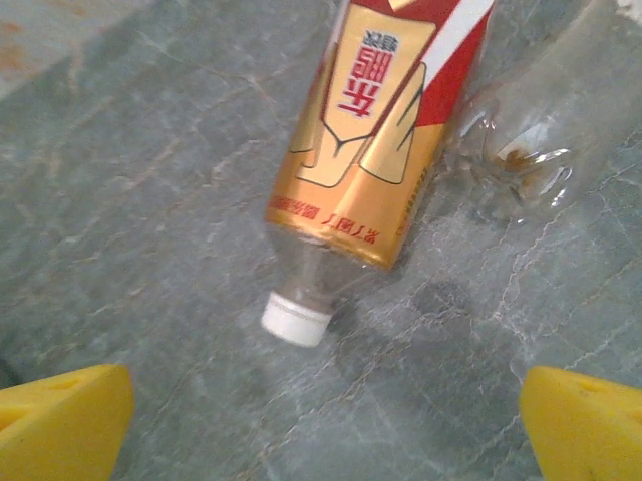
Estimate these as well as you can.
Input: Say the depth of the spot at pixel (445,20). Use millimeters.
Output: Roughly 157 mm from the viewpoint.
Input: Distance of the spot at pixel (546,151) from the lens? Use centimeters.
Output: About 15.0 cm.
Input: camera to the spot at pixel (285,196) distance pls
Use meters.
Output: Roughly 0.165 m.
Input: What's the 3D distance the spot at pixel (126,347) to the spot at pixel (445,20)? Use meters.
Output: They're about 0.251 m apart.
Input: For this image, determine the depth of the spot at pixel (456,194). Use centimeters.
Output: Estimated at 20.6 cm.
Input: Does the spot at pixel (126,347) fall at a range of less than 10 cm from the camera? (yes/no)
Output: No.
